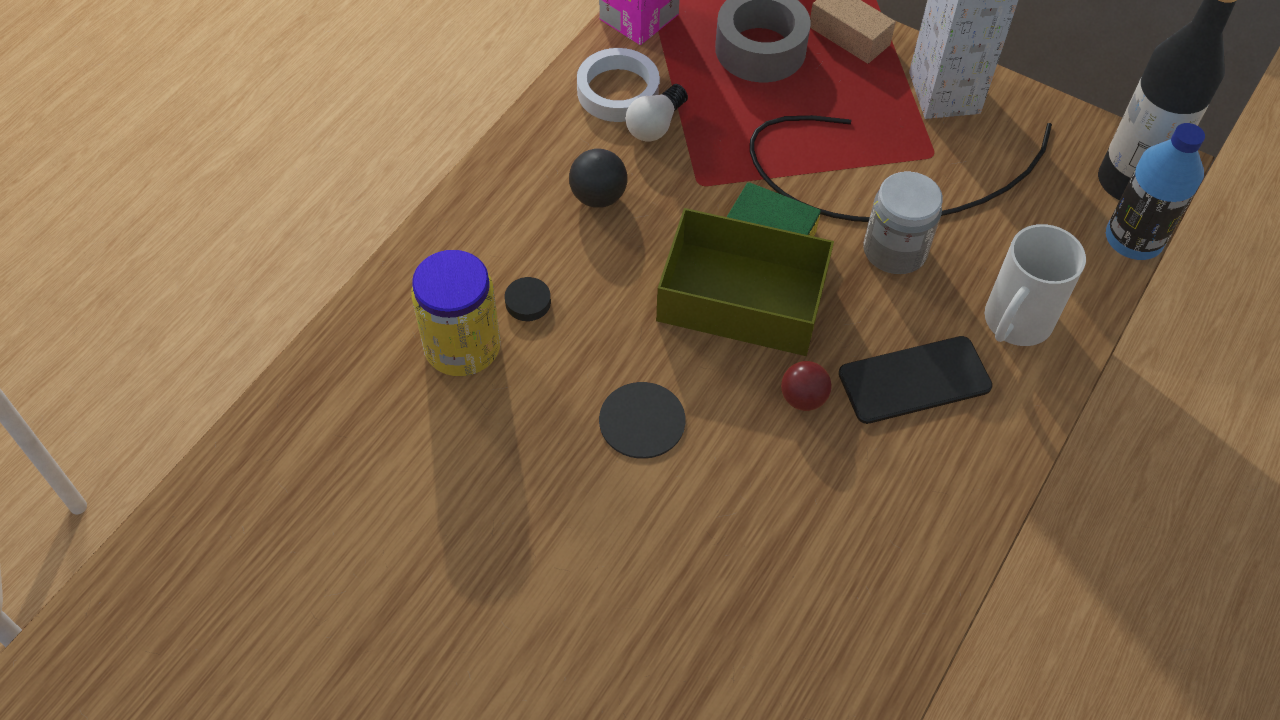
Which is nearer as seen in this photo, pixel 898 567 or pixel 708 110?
pixel 898 567

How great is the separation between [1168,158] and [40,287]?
197.3 cm

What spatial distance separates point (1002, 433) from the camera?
1362 mm

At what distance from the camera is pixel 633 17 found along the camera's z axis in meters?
1.63

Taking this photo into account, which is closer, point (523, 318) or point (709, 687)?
point (709, 687)

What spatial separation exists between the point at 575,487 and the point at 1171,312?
1552 millimetres

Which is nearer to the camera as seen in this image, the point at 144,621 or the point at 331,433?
the point at 144,621

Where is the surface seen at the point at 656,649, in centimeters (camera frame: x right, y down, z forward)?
(1.5, 27.0, 123.2)

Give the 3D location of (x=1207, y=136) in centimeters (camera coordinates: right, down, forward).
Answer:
(82.4, -32.5, 191.5)

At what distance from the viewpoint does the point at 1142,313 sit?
2.44m

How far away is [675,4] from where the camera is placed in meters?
1.67

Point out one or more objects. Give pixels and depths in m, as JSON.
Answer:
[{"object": "coaster", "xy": [642, 420], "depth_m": 1.360}, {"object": "ball", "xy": [806, 385], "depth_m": 1.334}]

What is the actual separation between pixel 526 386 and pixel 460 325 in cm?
11.6

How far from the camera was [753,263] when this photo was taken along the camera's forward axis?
1.47 meters

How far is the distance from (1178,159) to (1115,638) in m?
1.00

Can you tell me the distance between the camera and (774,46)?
1592 mm

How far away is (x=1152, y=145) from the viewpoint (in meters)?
1.45

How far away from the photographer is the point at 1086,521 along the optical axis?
7.254ft
